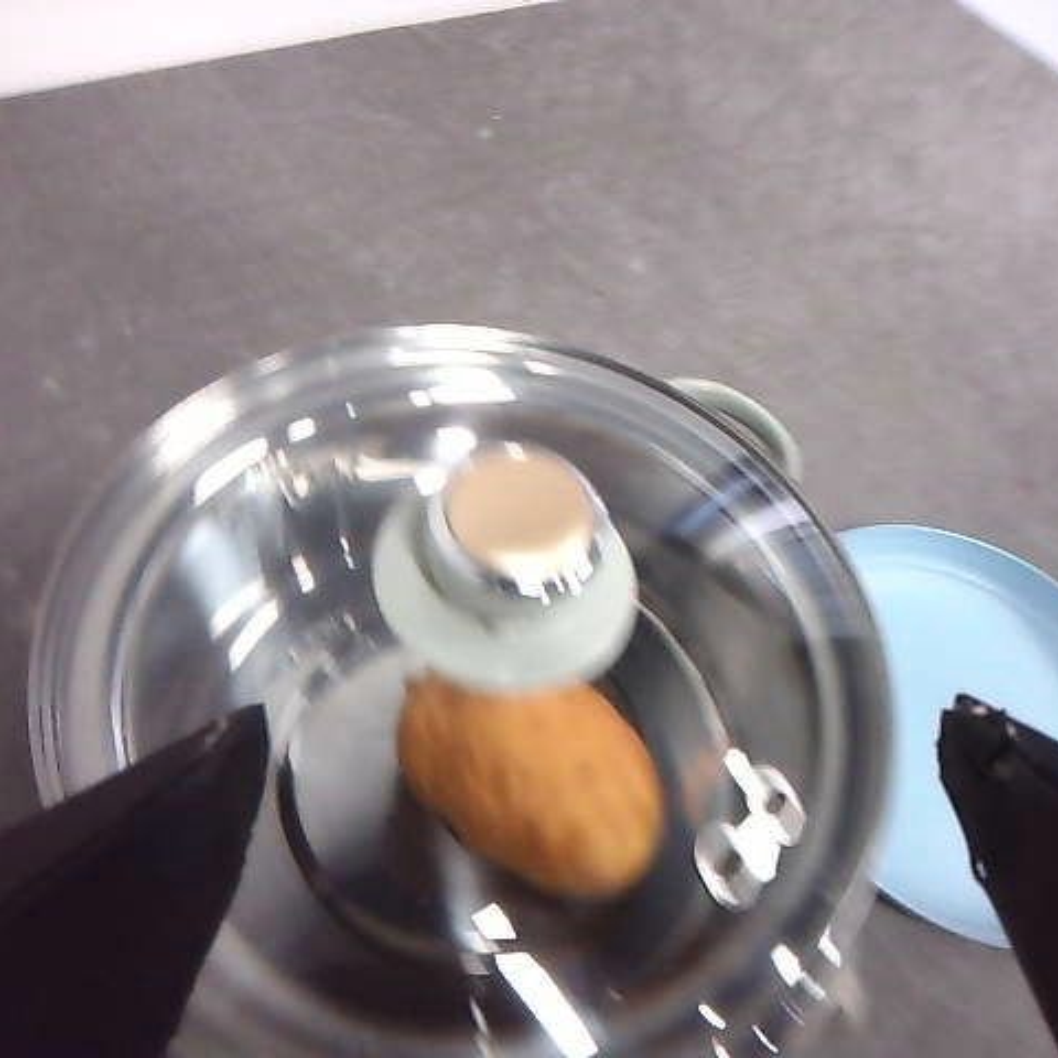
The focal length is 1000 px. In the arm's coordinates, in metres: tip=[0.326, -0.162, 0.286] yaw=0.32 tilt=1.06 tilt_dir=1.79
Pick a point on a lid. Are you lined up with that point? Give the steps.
Lid: pixel (228, 574)
Where the gripper would land if it went straight down: (505, 1031)
Gap right in the image ≈ -0.094 m
Gap up in the image ≈ 0.125 m
Image right, in the arm's axes = (cos(yaw), sin(yaw)) = (cos(0.32), sin(0.32)) = (0.949, 0.315)
Image up, in the arm's axes = (-sin(yaw), cos(yaw)) = (-0.315, 0.949)
Move = gap right × image right + gap up × image up = -0.094 × (0.949, 0.315) + 0.125 × (-0.315, 0.949) = (-0.129, 0.089) m
New position = tip + move = (0.326, -0.162) + (-0.129, 0.089) = (0.197, -0.073) m
Length of the move = √((-0.129)² + 0.089²) = 0.157 m
Lined up (within 0.02 m)? 0.157 ≥ 0.02, so no
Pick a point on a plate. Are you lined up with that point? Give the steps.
Plate: pixel (977, 622)
Where the gripper would land if it went straight down: (505, 1031)
Gap right in the image ≈ 0.235 m
Gap up in the image ≈ 0.223 m
Image right, in the arm's axes = (cos(yaw), sin(yaw)) = (cos(0.32), sin(0.32)) = (0.949, 0.315)
Image up, in the arm's axes = (-sin(yaw), cos(yaw)) = (-0.315, 0.949)
Move = gap right × image right + gap up × image up = 0.235 × (0.949, 0.315) + 0.223 × (-0.315, 0.949) = (0.153, 0.286) m
New position = tip + move = (0.326, -0.162) + (0.153, 0.286) = (0.479, 0.124) m
Length of the move = √(0.153² + 0.286²) = 0.324 m
Lined up (within 0.02 m)? 0.324 ≥ 0.02, so no
